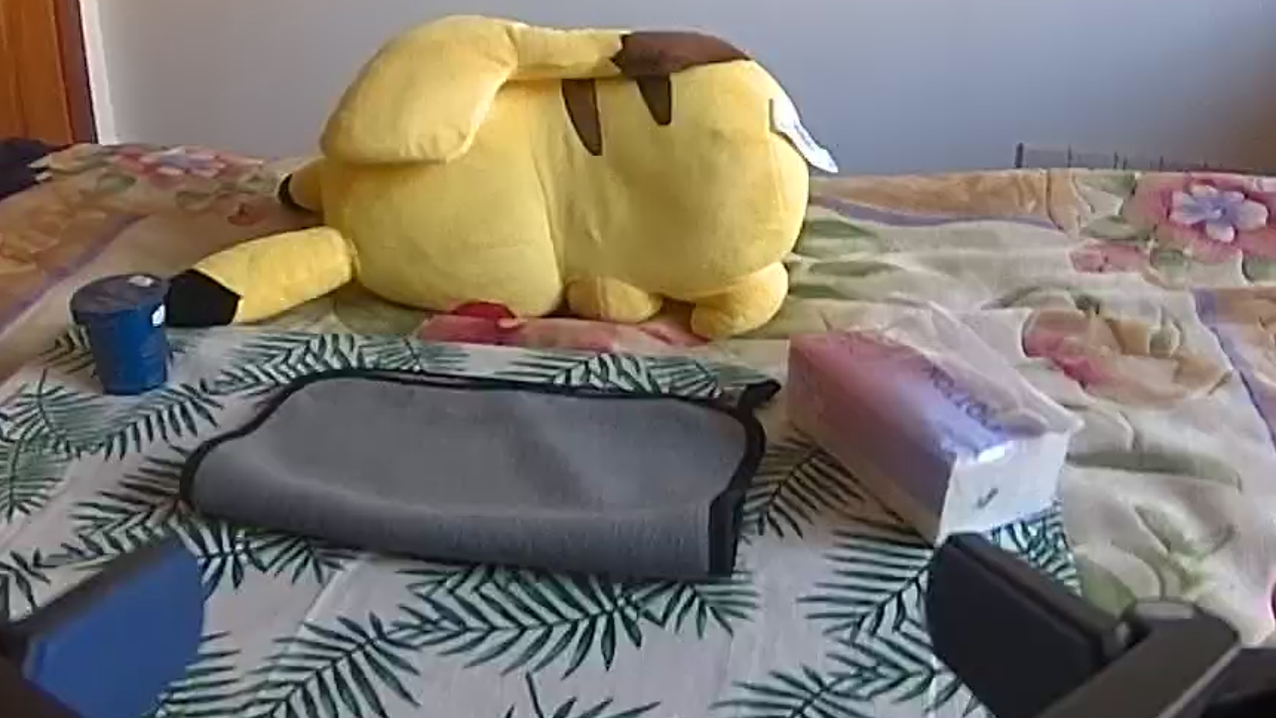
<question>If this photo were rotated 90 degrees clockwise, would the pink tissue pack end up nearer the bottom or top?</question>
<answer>Bottom</answer>
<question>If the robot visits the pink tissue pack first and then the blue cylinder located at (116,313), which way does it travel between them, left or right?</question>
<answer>Left</answer>
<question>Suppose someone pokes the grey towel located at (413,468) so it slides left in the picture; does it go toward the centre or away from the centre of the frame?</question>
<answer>Away from the centre</answer>
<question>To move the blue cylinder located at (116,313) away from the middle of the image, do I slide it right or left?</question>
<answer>Left</answer>
